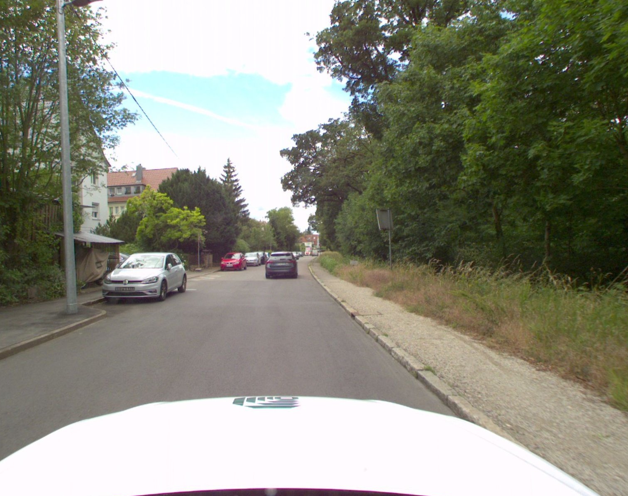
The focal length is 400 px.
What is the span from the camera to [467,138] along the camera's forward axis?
36.0ft

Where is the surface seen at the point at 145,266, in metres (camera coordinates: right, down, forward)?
(-5.94, 0.63, 13.37)

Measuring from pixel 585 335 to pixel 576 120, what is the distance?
5250 millimetres

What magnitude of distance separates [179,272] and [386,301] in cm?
693

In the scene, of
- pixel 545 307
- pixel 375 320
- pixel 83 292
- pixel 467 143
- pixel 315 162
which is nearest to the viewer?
pixel 545 307

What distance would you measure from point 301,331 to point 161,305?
16.9ft

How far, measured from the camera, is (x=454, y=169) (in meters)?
12.3

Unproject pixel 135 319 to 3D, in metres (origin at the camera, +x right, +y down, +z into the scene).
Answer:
(-4.00, 1.57, 8.53)

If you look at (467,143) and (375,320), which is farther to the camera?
(467,143)

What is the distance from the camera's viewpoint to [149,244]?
30229mm

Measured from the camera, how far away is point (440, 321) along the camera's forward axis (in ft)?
25.6

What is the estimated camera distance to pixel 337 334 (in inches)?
290

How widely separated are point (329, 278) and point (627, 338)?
1577 cm

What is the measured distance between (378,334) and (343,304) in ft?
11.9

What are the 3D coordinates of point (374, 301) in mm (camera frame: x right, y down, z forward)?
(1525, 1417, 11040)

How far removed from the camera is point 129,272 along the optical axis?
11.3 meters

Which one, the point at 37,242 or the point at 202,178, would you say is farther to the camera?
the point at 202,178

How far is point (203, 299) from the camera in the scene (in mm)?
12230

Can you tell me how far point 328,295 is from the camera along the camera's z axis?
44.0 ft

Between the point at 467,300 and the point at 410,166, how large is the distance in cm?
684

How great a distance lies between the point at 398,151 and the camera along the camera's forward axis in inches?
527

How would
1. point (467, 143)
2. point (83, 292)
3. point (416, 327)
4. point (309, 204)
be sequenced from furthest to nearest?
1. point (309, 204)
2. point (83, 292)
3. point (467, 143)
4. point (416, 327)

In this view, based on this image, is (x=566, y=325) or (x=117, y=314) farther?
(x=117, y=314)
